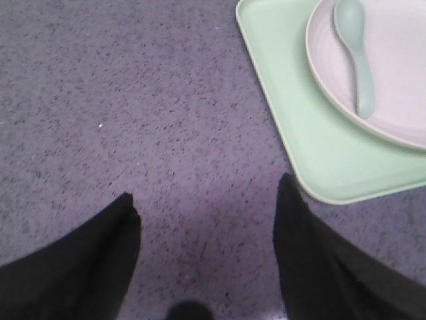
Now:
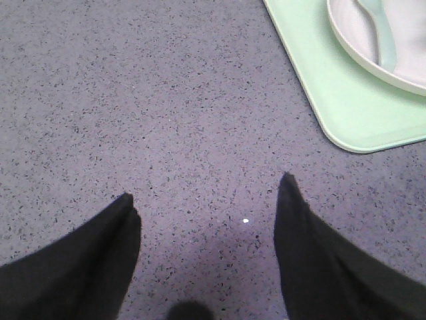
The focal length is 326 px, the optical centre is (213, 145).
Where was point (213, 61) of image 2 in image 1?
[186, 97]
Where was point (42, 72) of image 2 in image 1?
[0, 107]
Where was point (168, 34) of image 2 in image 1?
[139, 65]
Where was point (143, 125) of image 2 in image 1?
[109, 171]
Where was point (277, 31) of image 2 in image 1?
[254, 66]
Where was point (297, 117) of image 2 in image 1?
[272, 162]
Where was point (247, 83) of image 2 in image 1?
[222, 122]
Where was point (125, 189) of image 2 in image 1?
hidden
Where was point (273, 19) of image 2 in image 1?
[249, 52]
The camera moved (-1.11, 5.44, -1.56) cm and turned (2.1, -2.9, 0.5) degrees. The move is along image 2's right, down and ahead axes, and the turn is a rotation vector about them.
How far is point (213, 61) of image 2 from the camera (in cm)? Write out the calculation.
Same point in image 1: (186, 97)
Lens distortion: small
Without the rotation = (186, 97) rotated by (-2.1, 2.9, -0.5) degrees = (202, 109)
Disparity in y = 109 - 61 = 48 px
Pixels from centre = 109 - 145 = -36 px
Depth = (focal length * move down - pixels from centre * move ahead) / disparity = (326 * 5.44 - (-36) * (-1.56)) / 48 = (1773.44 - 56.16) / 48 = 1717.28 / 48 = 35.8 cm
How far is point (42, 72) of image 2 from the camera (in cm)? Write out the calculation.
Same point in image 1: (0, 107)
Lens distortion: small
Without the rotation = (0, 107) rotated by (-2.1, 2.9, -0.5) degrees = (23, 122)
Disparity in y = 122 - 72 = 50 px
Pixels from centre = 122 - 145 = -23 px
Depth = (focal length * move down - pixels from centre * move ahead) / disparity = (326 * 5.44 - (-23) * (-1.56)) / 50 = (1773.44 - 35.88) / 50 = 1737.56 / 50 = 34.8 cm
